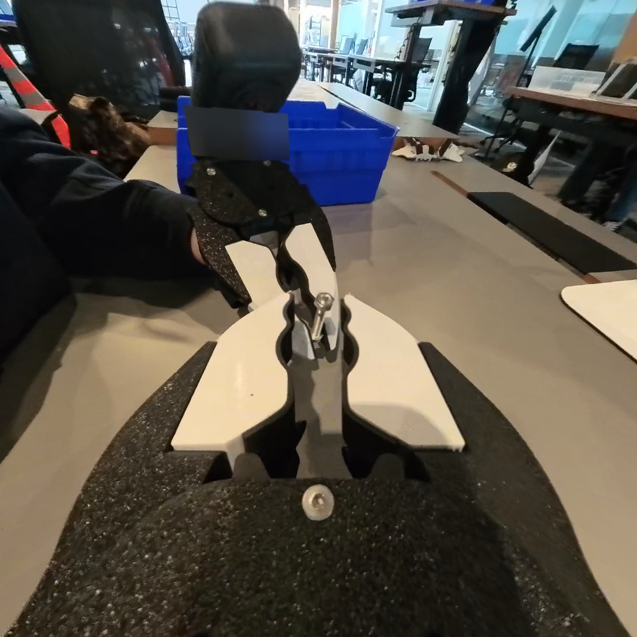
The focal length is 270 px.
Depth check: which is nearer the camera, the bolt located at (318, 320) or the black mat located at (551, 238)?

The bolt

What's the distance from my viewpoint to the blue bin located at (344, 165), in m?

Roughly 0.376 metres

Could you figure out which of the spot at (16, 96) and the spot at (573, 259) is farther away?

The spot at (16, 96)

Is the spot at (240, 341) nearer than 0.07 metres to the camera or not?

Nope

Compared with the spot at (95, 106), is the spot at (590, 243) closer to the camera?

Yep

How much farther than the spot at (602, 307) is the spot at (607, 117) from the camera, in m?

Roughly 1.028 metres

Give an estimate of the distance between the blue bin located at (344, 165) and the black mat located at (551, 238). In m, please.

Roughly 0.324 metres

